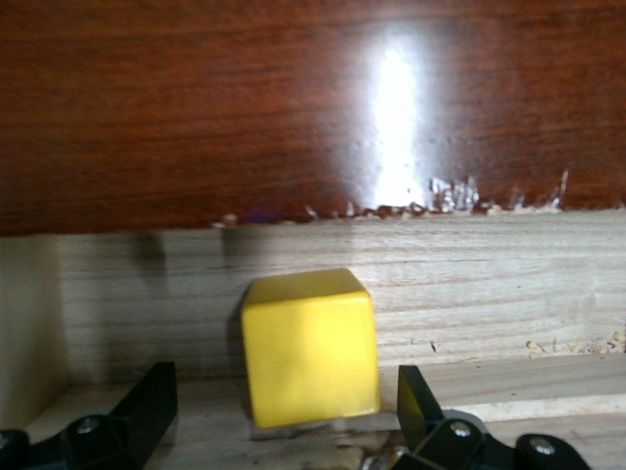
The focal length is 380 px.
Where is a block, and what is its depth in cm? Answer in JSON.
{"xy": [309, 328], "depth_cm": 14.5}
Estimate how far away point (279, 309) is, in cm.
14.3
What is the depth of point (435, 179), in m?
0.10
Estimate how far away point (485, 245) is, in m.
0.20
